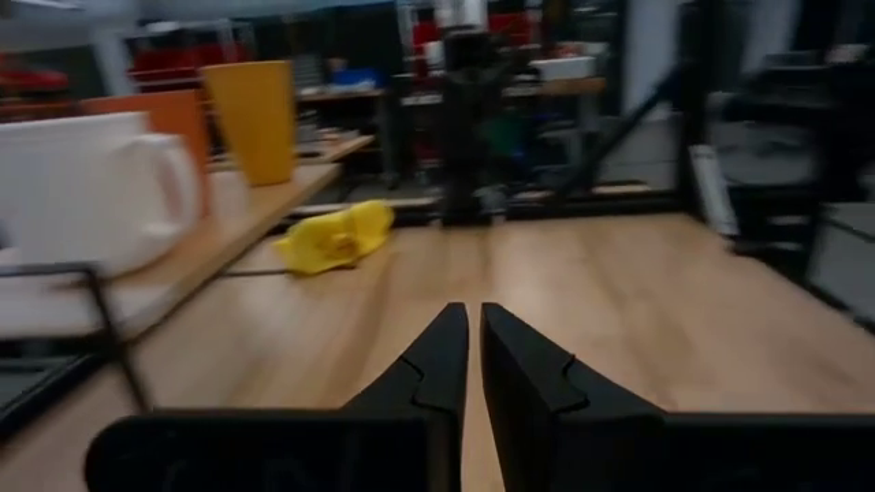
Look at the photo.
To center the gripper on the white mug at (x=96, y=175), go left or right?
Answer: left
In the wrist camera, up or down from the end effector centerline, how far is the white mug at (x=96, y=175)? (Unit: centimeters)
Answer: up by 1.3
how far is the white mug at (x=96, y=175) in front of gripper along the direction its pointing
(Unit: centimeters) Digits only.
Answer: 14.0
